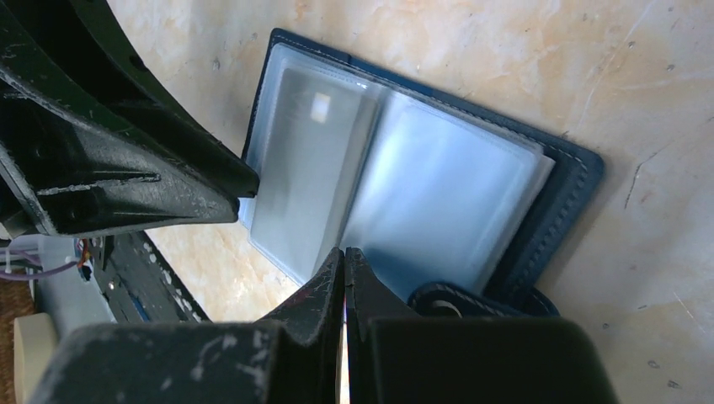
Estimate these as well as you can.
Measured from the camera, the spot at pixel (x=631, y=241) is 94 mm away.
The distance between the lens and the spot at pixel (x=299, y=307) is 85 mm.
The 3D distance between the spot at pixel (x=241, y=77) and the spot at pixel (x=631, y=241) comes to 199 mm.
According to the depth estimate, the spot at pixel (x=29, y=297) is 665 mm from the camera.
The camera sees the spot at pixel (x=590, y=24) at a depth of 97 mm.
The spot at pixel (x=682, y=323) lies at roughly 88 mm from the camera.
